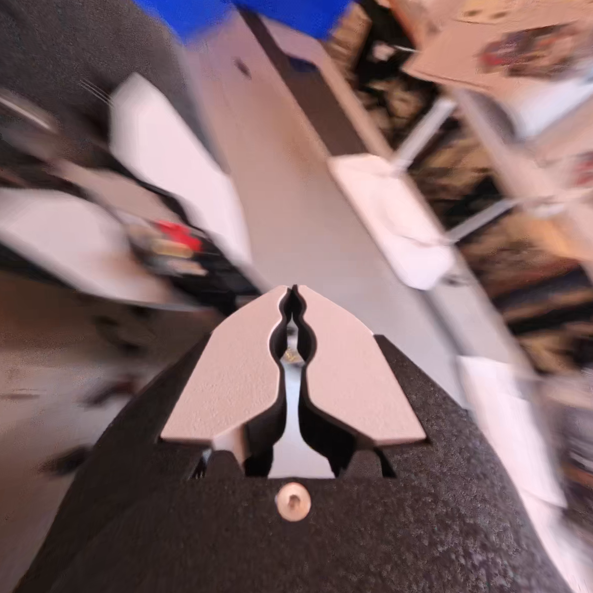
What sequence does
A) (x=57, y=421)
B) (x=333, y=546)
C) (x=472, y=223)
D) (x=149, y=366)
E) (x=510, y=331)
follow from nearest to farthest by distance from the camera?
(x=333, y=546) → (x=57, y=421) → (x=149, y=366) → (x=472, y=223) → (x=510, y=331)

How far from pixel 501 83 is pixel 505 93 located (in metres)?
0.011

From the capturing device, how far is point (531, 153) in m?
0.276

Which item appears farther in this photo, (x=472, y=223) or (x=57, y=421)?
(x=472, y=223)

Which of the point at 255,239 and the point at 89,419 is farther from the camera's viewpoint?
the point at 255,239

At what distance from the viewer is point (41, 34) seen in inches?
3.04

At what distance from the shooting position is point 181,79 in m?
0.104

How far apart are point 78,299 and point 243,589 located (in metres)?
0.187

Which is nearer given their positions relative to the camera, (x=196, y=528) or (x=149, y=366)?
(x=196, y=528)

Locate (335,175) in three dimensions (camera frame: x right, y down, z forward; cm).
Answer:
(5.4, -16.8, 39.4)

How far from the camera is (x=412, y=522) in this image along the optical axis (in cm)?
4.5

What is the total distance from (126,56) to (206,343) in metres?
0.096

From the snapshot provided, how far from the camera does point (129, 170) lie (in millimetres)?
106

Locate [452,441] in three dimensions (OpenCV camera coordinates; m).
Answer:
(0.036, 0.033, 0.062)

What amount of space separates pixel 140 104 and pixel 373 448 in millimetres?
130

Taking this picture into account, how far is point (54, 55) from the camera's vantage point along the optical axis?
8.0 centimetres

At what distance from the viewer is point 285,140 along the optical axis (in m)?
0.364

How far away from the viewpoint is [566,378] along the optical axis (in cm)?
42.7

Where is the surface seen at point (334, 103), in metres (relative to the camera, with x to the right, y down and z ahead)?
(0.064, -0.329, 0.490)

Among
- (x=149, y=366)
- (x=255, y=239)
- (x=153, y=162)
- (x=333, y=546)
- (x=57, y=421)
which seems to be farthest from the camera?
(x=255, y=239)

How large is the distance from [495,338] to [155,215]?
0.530 metres

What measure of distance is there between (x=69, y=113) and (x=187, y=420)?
0.100 meters

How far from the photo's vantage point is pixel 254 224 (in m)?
0.275
